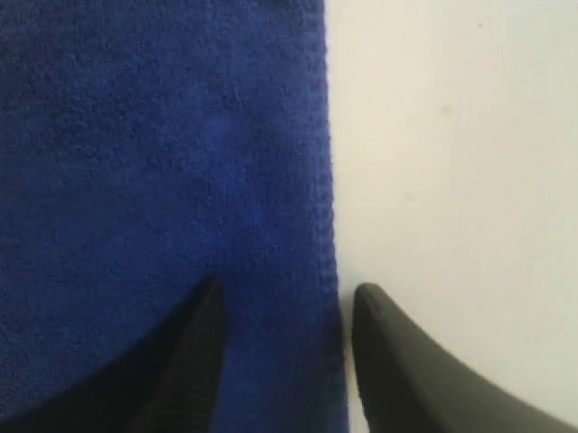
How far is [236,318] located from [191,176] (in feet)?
0.13

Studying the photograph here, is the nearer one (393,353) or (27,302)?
(393,353)

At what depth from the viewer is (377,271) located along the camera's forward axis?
124 mm

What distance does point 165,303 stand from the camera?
0.400 feet

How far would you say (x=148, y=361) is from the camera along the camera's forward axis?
77 mm

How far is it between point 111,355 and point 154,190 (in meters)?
0.05

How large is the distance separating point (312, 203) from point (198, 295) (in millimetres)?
38

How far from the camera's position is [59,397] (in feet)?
0.22

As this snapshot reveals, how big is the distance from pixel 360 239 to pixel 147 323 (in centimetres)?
6.3

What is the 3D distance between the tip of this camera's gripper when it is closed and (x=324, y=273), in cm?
1.6

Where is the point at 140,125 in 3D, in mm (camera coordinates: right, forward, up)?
(-38, 115, 19)

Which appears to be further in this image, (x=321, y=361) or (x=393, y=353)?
(x=321, y=361)

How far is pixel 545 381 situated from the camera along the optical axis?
129 mm

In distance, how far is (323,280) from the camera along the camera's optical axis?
121 mm

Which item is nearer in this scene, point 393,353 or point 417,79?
point 393,353

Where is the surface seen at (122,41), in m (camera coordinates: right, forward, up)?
(-0.041, 0.112, 0.039)

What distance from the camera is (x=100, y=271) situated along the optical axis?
0.395 ft

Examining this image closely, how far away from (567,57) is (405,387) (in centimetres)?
9.5

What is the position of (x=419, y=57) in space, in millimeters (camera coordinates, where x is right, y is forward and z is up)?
(34, 115, 36)

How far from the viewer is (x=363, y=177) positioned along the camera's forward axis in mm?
120

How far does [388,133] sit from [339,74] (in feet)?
0.07

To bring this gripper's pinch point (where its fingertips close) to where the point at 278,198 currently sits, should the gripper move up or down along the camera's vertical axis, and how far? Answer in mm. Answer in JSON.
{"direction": "up", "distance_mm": 32}

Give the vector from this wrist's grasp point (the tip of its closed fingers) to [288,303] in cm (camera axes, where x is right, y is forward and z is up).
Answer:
(0.1, 0.2, 0.3)

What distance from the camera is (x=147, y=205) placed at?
118 mm

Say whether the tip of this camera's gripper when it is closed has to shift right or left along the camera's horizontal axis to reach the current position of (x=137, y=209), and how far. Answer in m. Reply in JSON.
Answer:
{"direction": "left", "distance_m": 0.039}
